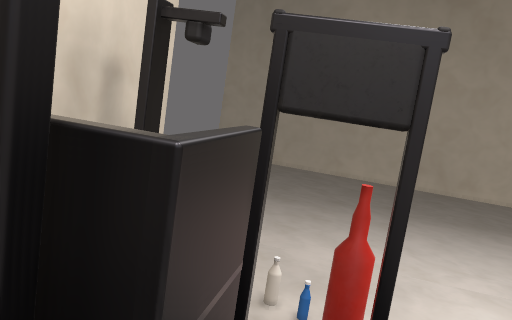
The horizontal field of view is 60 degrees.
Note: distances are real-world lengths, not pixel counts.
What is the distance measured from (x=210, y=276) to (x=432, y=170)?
7234 millimetres

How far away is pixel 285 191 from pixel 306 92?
4159mm

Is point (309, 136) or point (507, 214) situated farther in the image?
point (309, 136)

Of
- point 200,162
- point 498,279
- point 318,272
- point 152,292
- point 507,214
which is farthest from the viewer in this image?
point 507,214

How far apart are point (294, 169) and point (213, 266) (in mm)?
6975

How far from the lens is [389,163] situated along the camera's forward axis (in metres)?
7.554

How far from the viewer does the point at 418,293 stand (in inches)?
120.80

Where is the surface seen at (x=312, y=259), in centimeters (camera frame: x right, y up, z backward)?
(43.4, -76.5, -342.5)

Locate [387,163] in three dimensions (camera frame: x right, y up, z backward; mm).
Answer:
(2232, -59, -7562)

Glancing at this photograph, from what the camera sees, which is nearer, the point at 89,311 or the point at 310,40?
the point at 89,311

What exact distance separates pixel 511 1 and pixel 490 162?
251.2cm

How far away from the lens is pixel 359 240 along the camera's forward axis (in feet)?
6.332

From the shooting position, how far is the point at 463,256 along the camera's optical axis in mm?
4097

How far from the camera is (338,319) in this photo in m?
1.940

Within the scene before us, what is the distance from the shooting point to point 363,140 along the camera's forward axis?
7612 mm

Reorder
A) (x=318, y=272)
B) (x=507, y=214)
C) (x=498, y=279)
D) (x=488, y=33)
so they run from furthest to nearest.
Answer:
(x=488, y=33), (x=507, y=214), (x=498, y=279), (x=318, y=272)

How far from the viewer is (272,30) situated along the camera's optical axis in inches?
67.43

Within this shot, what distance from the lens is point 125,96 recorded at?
2847 mm

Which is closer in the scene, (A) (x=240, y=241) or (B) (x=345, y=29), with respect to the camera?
(A) (x=240, y=241)

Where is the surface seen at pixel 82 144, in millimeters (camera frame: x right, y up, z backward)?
(-239, 21, -614)

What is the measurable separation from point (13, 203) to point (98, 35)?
214.4 cm

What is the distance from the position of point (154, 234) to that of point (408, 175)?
4.143 ft

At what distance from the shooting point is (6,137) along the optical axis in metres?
0.504
